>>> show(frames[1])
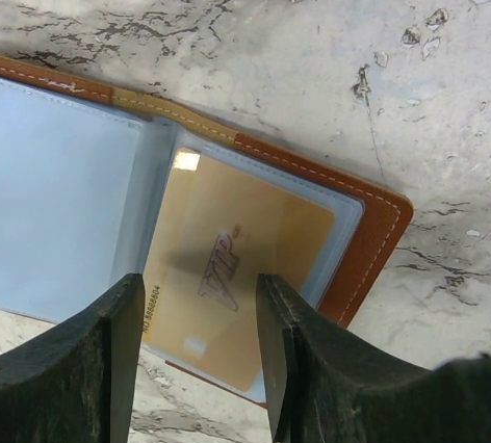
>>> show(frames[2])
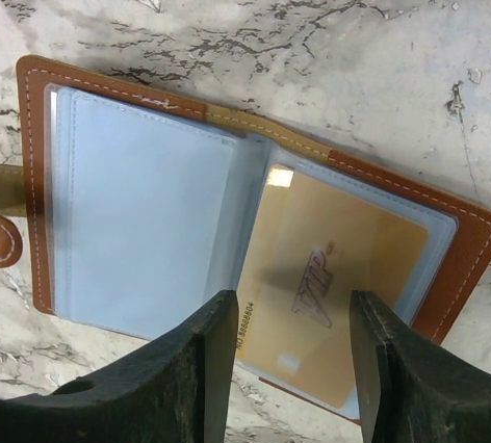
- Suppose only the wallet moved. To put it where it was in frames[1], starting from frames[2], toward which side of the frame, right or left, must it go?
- Left.
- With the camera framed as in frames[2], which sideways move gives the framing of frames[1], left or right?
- Right.
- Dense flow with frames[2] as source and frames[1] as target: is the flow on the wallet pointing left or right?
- Left.
